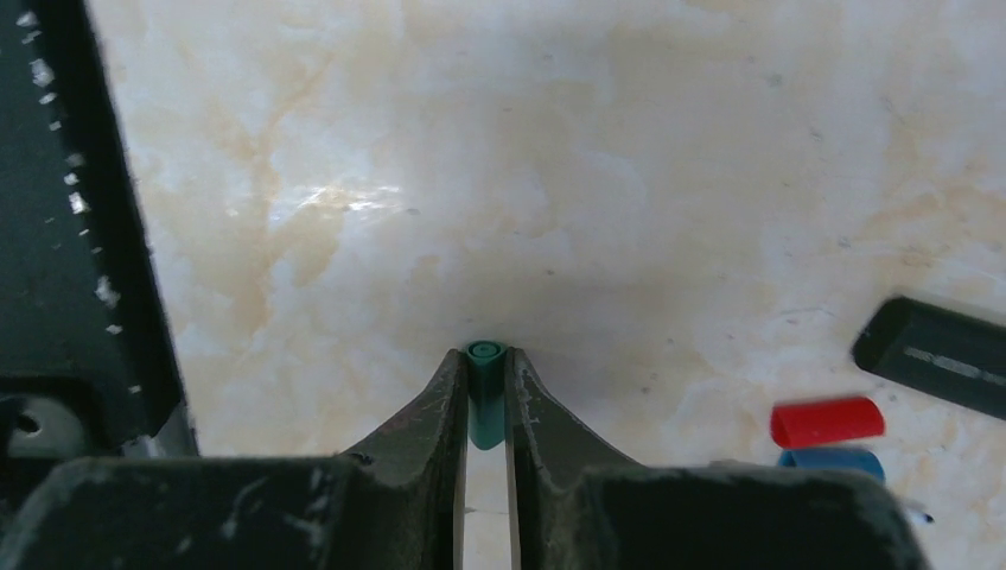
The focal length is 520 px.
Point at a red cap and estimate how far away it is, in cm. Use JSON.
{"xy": [833, 420], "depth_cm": 15.8}
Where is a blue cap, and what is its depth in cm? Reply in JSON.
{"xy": [819, 457], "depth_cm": 16.7}
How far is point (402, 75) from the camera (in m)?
0.119
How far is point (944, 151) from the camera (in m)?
0.130
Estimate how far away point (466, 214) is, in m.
0.133
